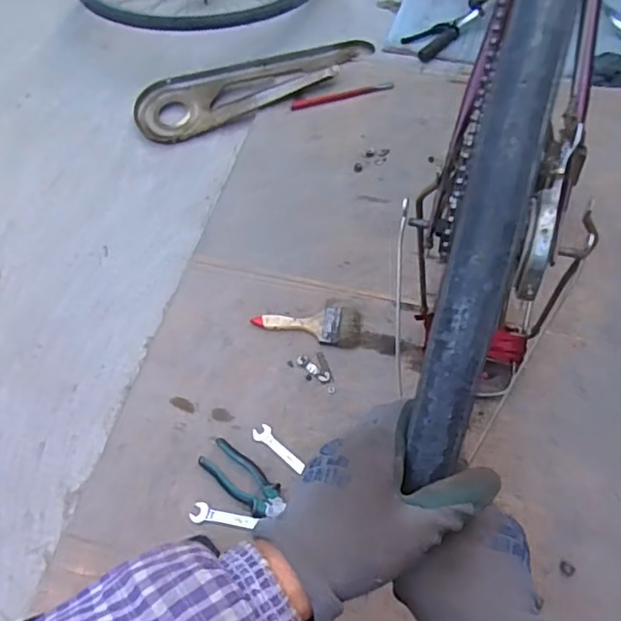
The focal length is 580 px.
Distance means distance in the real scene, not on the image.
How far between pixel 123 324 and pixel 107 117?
578 millimetres

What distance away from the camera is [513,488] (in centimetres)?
82.6

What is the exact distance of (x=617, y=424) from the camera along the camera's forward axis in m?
0.881

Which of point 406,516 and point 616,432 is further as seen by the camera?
point 616,432

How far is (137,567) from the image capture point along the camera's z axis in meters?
0.302

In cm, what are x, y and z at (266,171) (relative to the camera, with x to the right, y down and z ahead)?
(-9.2, -29.2, 121.0)

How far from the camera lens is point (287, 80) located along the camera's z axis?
51.98 inches

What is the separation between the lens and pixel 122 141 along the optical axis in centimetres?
129.6

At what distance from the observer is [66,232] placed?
45.90 inches

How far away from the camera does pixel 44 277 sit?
1.111 metres

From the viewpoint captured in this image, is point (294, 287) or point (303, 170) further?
point (303, 170)

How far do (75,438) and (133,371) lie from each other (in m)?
0.142

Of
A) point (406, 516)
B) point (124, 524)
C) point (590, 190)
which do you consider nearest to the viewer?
point (406, 516)

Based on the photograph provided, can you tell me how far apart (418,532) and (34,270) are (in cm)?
101.6

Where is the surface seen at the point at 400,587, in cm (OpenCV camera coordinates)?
(5.7, 17.6, 36.9)

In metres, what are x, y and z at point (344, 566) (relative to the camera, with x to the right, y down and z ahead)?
(0.018, 0.137, 0.309)

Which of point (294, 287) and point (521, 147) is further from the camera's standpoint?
point (294, 287)

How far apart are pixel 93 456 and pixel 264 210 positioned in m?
0.554

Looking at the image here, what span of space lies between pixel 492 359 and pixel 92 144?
3.225 feet

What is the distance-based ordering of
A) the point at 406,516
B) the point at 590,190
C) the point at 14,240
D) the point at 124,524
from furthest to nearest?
the point at 14,240 → the point at 590,190 → the point at 124,524 → the point at 406,516

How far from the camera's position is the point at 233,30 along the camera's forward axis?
1381mm

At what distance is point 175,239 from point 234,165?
0.716 ft

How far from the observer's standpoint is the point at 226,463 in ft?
2.861
